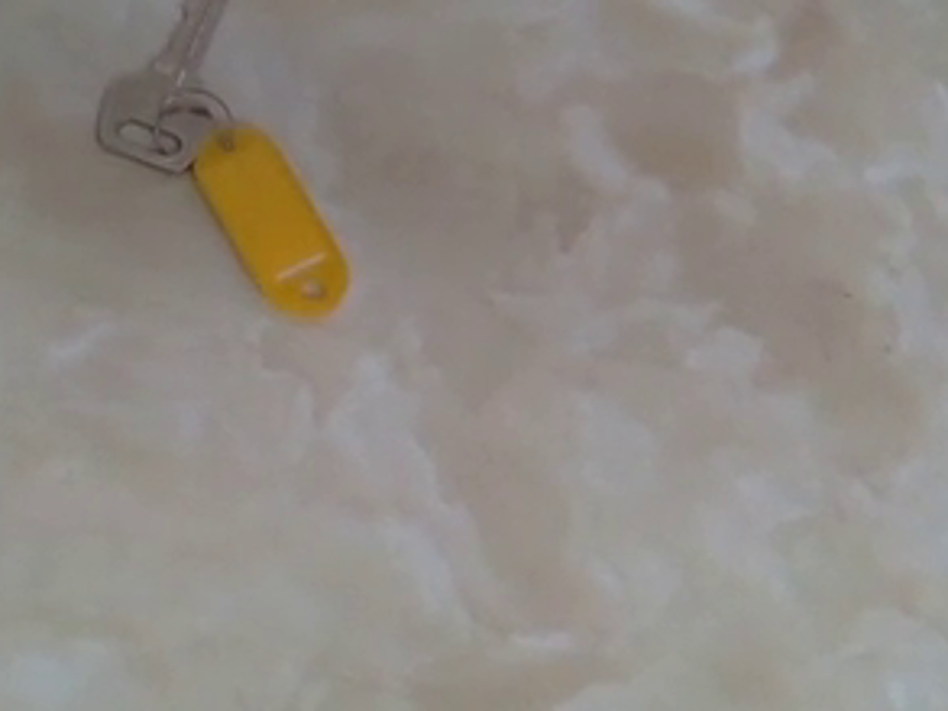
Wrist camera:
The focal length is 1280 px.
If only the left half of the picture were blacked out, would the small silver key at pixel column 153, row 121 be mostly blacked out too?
yes

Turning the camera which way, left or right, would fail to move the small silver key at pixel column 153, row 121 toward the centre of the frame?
right

